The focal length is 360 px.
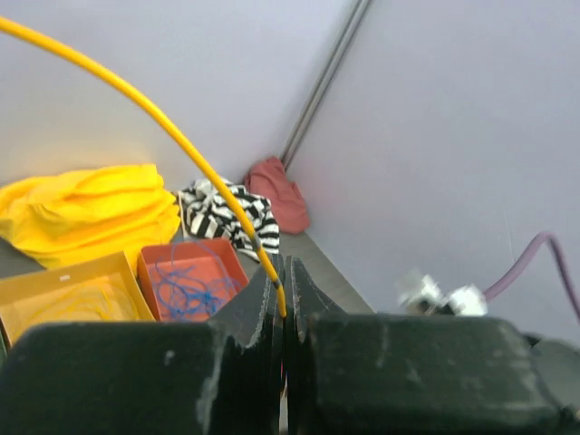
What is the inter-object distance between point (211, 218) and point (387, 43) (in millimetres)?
546

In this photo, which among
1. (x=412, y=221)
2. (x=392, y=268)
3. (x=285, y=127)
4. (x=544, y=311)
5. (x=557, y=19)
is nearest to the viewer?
(x=557, y=19)

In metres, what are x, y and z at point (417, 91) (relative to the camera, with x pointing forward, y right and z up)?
(0.744, 0.266, 0.268)

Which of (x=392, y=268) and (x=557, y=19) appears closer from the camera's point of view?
(x=557, y=19)

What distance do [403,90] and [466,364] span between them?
821 mm

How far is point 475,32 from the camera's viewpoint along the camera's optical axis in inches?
25.50

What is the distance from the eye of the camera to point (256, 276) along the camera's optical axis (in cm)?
11.2

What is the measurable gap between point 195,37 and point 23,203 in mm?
400

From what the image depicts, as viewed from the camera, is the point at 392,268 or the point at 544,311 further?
the point at 392,268

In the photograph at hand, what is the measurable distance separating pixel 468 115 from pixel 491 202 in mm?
173

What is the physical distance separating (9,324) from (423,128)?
2.664ft

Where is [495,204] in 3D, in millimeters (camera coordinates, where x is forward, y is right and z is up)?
(676, 391, 29)

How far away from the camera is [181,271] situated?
0.72m

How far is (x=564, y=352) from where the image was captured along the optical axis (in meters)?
0.24

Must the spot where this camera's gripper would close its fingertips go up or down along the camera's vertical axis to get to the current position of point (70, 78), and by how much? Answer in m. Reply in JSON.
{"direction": "up", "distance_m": 0.239}

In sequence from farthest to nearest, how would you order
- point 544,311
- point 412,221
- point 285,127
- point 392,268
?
point 285,127, point 392,268, point 412,221, point 544,311

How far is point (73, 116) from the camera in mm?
596

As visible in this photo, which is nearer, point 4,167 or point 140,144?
point 4,167

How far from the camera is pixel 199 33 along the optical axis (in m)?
0.63

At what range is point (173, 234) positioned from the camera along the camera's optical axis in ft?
2.54

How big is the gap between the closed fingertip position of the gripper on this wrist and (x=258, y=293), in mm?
52

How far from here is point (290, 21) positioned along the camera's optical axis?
2.389 ft

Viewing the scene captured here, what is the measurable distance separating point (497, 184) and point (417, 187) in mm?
162

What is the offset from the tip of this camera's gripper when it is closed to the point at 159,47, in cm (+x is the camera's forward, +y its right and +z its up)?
(45.3, -22.2, 31.2)

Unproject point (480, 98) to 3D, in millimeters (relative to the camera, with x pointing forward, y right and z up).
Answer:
(661, 356, 227)

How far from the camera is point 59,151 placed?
62.3cm

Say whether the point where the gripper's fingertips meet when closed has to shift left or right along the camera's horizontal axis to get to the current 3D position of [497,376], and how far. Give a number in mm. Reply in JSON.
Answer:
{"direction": "right", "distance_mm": 21}
